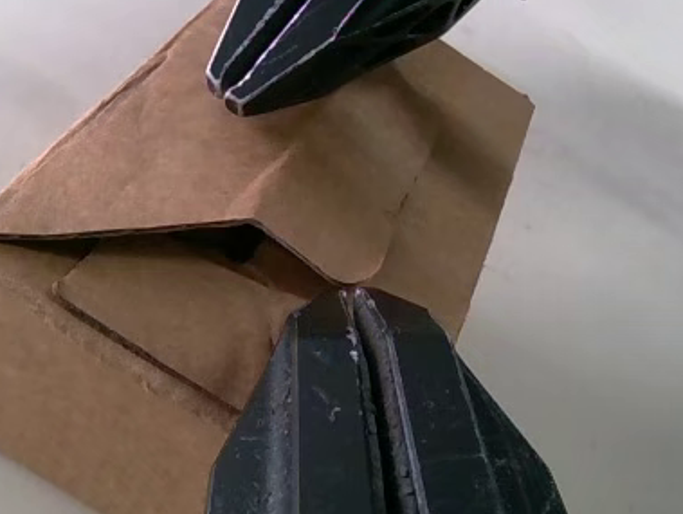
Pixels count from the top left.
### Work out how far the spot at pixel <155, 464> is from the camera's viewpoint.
Approx. 4.2 inches

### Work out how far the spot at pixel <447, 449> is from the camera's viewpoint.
Approx. 2.5 inches

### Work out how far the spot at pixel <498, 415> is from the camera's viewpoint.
Approx. 2.7 inches

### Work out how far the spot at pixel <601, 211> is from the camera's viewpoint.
Approx. 9.1 inches

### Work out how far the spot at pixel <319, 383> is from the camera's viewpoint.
Approx. 2.8 inches

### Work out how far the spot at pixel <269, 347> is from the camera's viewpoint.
Approx. 4.0 inches

